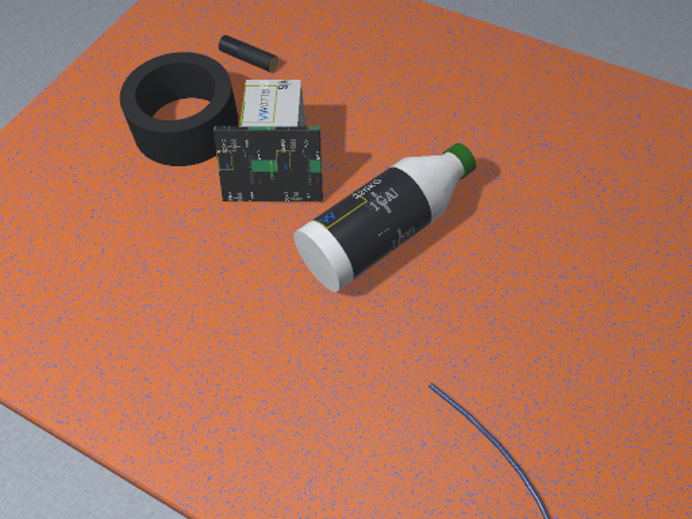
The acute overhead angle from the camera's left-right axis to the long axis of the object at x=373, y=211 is 40 deg.
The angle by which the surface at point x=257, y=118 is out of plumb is 90 deg.
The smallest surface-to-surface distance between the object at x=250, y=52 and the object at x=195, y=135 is 5 centimetres.
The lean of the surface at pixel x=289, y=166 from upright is 23 deg.
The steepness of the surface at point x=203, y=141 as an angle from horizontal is 90 deg.
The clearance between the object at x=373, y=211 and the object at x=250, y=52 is 20 centimetres.
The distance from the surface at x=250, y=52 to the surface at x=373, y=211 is 27 centimetres.
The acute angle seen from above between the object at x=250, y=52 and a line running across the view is 31 deg.
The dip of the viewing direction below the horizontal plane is 58 deg.
